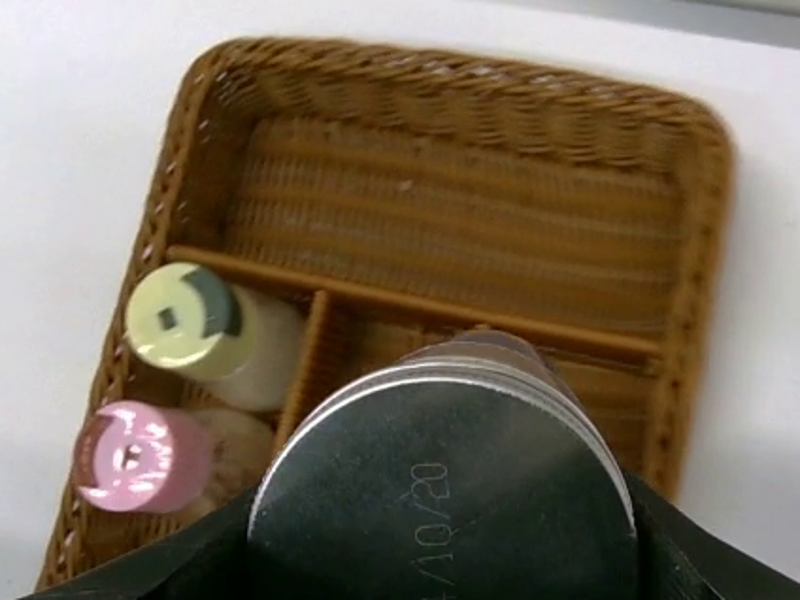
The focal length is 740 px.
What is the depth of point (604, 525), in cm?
10.7
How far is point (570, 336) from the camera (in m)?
0.35
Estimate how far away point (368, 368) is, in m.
0.41
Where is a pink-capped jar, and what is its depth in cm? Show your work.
Position in the image: (148, 457)
Opposite edges: (167, 512), (177, 410)
Span in pixels = sqrt((177 - 167)^2 + (512 - 410)^2) = 102 px
True span: about 4.4 cm
Depth = focal length * true span / span in pixels = 740 * 4.4 / 102 = 31.9 cm
